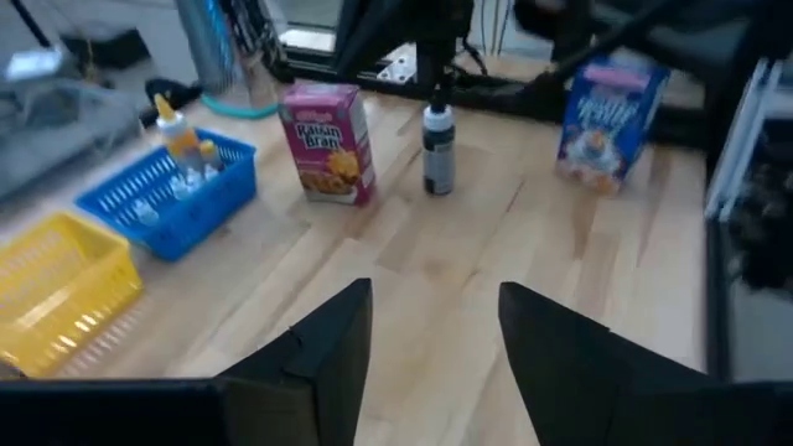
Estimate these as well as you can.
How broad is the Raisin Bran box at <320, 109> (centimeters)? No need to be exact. I'd put it at 8 cm.
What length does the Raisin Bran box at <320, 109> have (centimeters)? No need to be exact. Best guess, 13 cm.
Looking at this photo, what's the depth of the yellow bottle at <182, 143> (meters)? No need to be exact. Roughly 0.42 m.
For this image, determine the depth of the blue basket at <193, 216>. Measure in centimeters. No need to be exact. About 40 cm.
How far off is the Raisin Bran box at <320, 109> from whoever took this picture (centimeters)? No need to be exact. Maybe 37 cm.
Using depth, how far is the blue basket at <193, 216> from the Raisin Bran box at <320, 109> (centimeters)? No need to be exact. It's about 17 cm.
